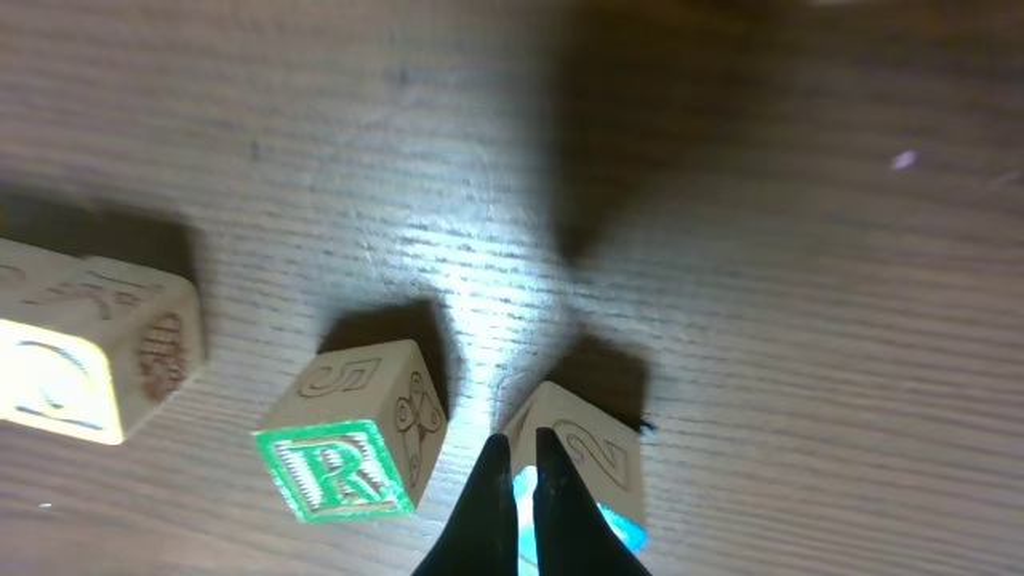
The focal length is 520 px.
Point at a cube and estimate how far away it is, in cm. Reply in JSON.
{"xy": [349, 439], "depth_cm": 10.8}
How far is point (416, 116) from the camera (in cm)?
10.6
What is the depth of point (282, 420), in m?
0.113
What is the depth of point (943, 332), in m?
0.111
